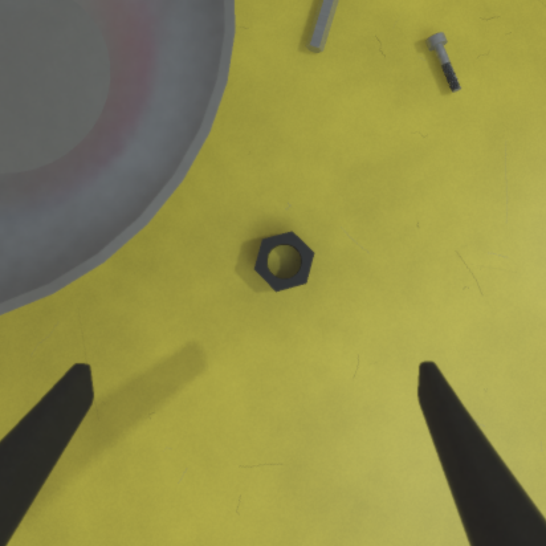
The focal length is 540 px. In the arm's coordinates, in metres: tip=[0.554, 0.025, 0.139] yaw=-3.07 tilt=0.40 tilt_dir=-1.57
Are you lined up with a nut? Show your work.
Nut: pixel (284, 240)
Where the gripper would land: (267, 337)
Error right in the picture: about 0.007 m
Error up in the picture: about 0.036 m
Picture right, in the arm's axes = (cos(yaw), sin(yaw)) = (cos(-3.07), sin(-3.07)) = (-0.997, -0.072)
Picture up, in the arm's axes = (-sin(yaw), cos(yaw)) = (0.072, -0.997)
Move = error right * picture right + error up * picture up = 0.007 * (-0.997, -0.072) + 0.036 * (0.072, -0.997) = (-0.004, -0.036) m
Target = tip + move = (0.554, 0.025) + (-0.004, -0.036) = (0.550, -0.011) m
Distance to move = sqrt((-0.004)^2 + (-0.036)^2) = 0.036 m
Lined up (within 0.02 m)? 0.036 >= 0.02, so no
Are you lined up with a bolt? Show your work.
Bolt: pixel (443, 58)
Where the gripper would land: (267, 337)
Error right in the picture: about 0.068 m
Error up in the picture: about 0.104 m
Picture right, in the arm's axes = (cos(yaw), sin(yaw)) = (cos(-3.07), sin(-3.07)) = (-0.997, -0.072)
Picture up, in the arm's axes = (-sin(yaw), cos(yaw)) = (0.072, -0.997)
Move = error right * picture right + error up * picture up = 0.068 * (-0.997, -0.072) + 0.104 * (0.072, -0.997) = (-0.060, -0.109) m
Target = tip + move = (0.554, 0.025) + (-0.060, -0.109) = (0.494, -0.084) m
Distance to move = sqrt((-0.060)^2 + (-0.109)^2) = 0.124 m
Lined up (within 0.02 m)? 0.124 >= 0.02, so no
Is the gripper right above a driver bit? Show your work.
Driver bit: pixel (325, 12)
Where the gripper would land: (267, 337)
Error right in the picture: about 0.023 m
Error up in the picture: about 0.122 m
Picture right, in the arm's axes = (cos(yaw), sin(yaw)) = (cos(-3.07), sin(-3.07)) = (-0.997, -0.072)
Picture up, in the arm's axes = (-sin(yaw), cos(yaw)) = (0.072, -0.997)
Move = error right * picture right + error up * picture up = 0.023 * (-0.997, -0.072) + 0.122 * (0.072, -0.997) = (-0.014, -0.123) m
Target = tip + move = (0.554, 0.025) + (-0.014, -0.123) = (0.540, -0.098) m
Distance to move = sqrt((-0.014)^2 + (-0.123)^2) = 0.124 m
Lined up (within 0.02 m)? 0.124 >= 0.02, so no
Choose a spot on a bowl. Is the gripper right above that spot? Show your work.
Bowl: pixel (62, 54)
Where the gripper would land: (267, 337)
Error right in the picture: about -0.077 m
Error up in the picture: about 0.106 m
Picture right, in the arm's axes = (cos(yaw), sin(yaw)) = (cos(-3.07), sin(-3.07)) = (-0.997, -0.072)
Picture up, in the arm's axes = (-sin(yaw), cos(yaw)) = (0.072, -0.997)
Move = error right * picture right + error up * picture up = -0.077 * (-0.997, -0.072) + 0.106 * (0.072, -0.997) = (0.084, -0.100) m
Target = tip + move = (0.554, 0.025) + (0.084, -0.100) = (0.638, -0.075) m
Distance to move = sqrt(0.084^2 + (-0.100)^2) = 0.131 m
Lined up (within 0.02 m)? 0.131 >= 0.02, so no
